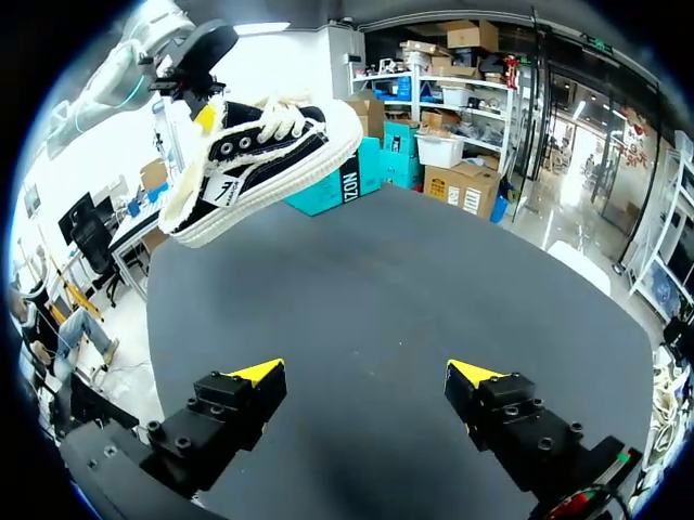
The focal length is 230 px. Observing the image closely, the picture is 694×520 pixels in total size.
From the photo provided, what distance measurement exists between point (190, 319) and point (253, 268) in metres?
0.15

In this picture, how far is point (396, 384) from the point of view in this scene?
22.2 centimetres

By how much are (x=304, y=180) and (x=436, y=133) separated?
62.34 inches

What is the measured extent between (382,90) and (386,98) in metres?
0.33

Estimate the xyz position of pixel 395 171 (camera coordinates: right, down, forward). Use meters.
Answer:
(0.267, -0.839, 1.686)

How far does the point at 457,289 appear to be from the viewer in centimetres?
31.8

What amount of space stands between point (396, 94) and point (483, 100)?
119.5cm

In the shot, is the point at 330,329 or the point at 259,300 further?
the point at 259,300

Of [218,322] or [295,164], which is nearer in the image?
[295,164]

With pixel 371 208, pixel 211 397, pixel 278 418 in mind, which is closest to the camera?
pixel 211 397

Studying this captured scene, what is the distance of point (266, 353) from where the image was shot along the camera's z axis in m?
0.25

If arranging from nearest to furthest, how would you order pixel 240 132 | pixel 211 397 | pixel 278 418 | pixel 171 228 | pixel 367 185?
pixel 211 397
pixel 240 132
pixel 171 228
pixel 278 418
pixel 367 185

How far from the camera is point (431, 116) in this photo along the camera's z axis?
7.087 feet

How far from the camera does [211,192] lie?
0.16 metres

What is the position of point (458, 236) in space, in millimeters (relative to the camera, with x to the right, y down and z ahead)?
(192, -79, 423)

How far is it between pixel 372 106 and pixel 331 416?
2.30m

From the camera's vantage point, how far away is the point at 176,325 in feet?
0.90

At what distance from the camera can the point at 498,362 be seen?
226 millimetres

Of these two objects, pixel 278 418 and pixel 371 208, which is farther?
pixel 371 208

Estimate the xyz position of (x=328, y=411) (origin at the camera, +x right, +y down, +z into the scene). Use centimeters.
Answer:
(-3.4, 13.7, 20.1)

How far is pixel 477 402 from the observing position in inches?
2.69

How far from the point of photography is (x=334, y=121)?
194 mm

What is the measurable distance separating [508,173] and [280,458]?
291.0 centimetres
